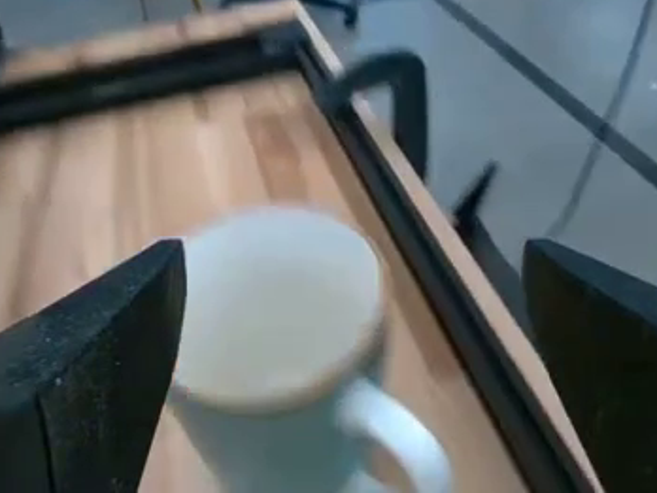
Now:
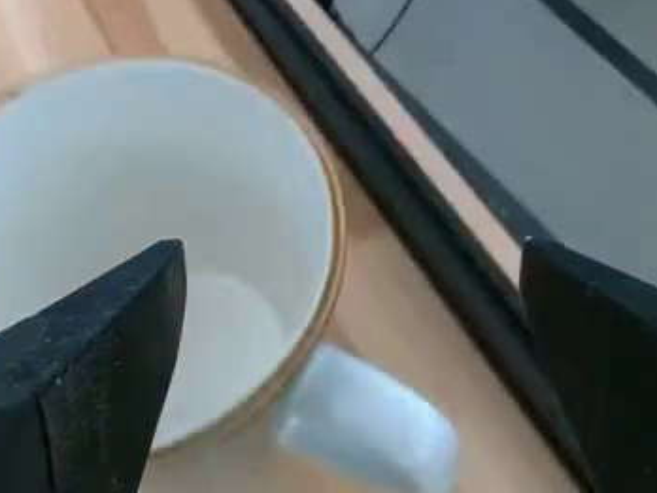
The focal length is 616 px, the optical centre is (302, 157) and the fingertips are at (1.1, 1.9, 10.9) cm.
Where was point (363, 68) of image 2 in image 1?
[460, 249]
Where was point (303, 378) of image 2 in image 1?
[344, 392]
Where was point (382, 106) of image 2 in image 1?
[470, 278]
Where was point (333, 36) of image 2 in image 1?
[440, 223]
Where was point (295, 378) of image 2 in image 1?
[339, 390]
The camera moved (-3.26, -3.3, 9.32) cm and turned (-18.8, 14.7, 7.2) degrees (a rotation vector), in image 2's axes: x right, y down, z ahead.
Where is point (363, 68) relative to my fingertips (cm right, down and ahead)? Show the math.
In image 1: (460, 249)
Lens distortion: small
Without the rotation = (460, 249) rotated by (18.8, -14.7, -7.2) degrees = (296, 34)
Disparity in x = 296 - 363 = -67 px
Pixels from centre = 296 - 302 = -6 px
Depth = (focal length * move right - pixels from centre * move ahead) / disparity = (616 * (-3.26) - (-6) * 9.32) / (-67) = (-2008.16 - (-55.92)) / (-67) = -1952.24 / (-67) = 29.1 cm
Right of the camera = (x - centre x) * depth / focal length = (363 - 302) * 29.1 / 616 = 2.9 cm
Down from the camera = (y - centre y) * depth / focal length = (68 - 157) * 29.1 / 616 = -4.2 cm
From the fingertips = (right, down, depth) - fingertips = (2.9, -4.2, 29.1) - (1.1, 1.9, 10.9) = (1.8, -6.1, 18.2) cm
Between the fingers? no
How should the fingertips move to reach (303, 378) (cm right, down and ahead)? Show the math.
In image 1: (344, 392)
Lens distortion: small
Without the rotation = (344, 392) rotated by (18.8, -14.7, -7.2) degrees = (201, 183)
Disparity in y = 183 - 378 = -195 px
Pixels from centre = 183 - 157 = 26 px
Depth = (focal length * move down - pixels from centre * move ahead) / disparity = (616 * (-3.3) - 26 * 9.32) / (-195) = (-2032.8 - 242.32) / (-195) = -2275.12 / (-195) = 11.7 cm
Right of the camera = (x - centre x) * depth / focal length = (303 - 302) * 11.7 / 616 = 0.0 cm
Down from the camera = (y - centre y) * depth / focal length = (378 - 157) * 11.7 / 616 = 4.2 cm
From the fingertips = (right, down, depth) - fingertips = (0.0, 4.2, 11.7) - (1.1, 1.9, 10.9) = (-1.1, 2.3, 0.8) cm
Between the fingers? no
